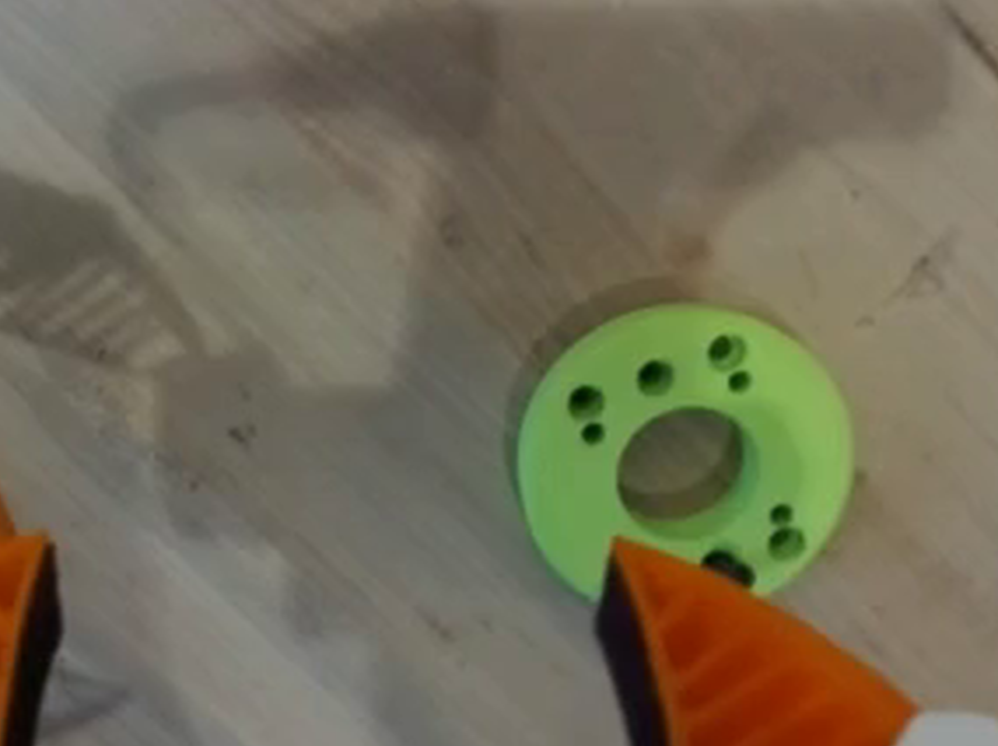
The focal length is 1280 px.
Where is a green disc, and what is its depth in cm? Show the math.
Position in the image: (681, 355)
Endpoints: (515, 456), (848, 443)
Apparent size = sqrt((848 - 515)^2 + (456 - 443)^2) = 333 px
True size: about 8.8 cm
Depth = focal length * true size / apparent size = 1280 * 8.8 / 333 = 33.8 cm
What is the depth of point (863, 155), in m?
0.33
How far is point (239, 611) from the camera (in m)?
0.39
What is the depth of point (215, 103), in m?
0.34
